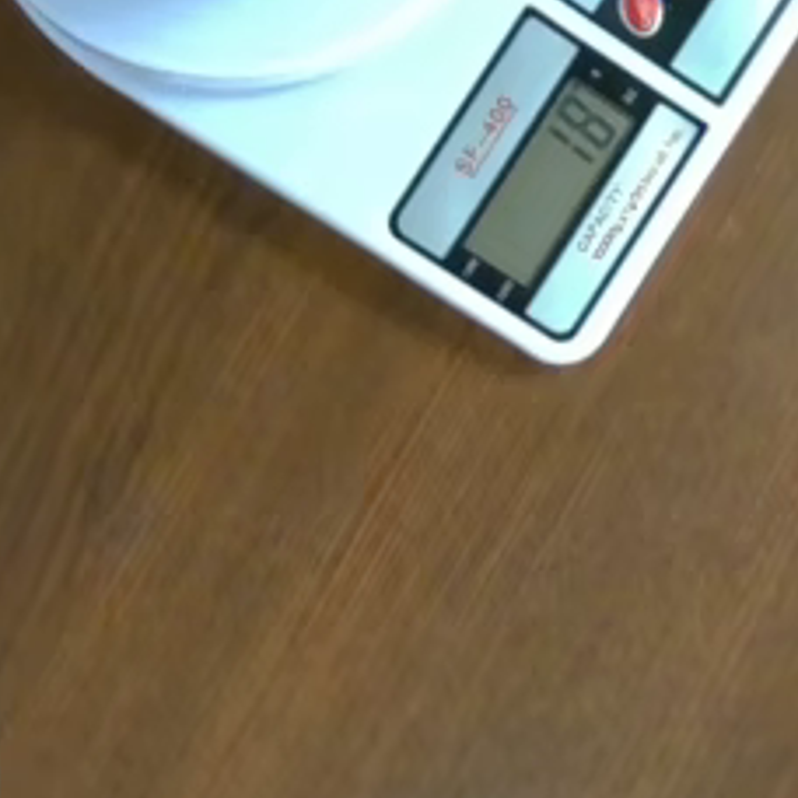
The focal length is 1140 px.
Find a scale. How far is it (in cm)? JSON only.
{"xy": [481, 78], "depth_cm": 28.9}
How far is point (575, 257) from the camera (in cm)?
29.1
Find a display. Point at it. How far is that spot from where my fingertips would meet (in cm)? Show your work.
Where the fingertips would meet: pixel (522, 765), depth ≈ 9.5 cm
Display: pixel (582, 134), depth ≈ 29.1 cm
Ahead = object depth - fingertip depth = 29.1 - 9.5 = 19.6 cm
Right of the fingertips ≈ 1.3 cm
Down from the fingertips ≈ -9.2 cm
Distance = √(ahead² + right² + down²) = √(19.6² + 1.3² + (-9.2)²) = 21.7 cm
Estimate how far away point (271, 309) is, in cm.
30.9
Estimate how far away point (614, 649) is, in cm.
30.2
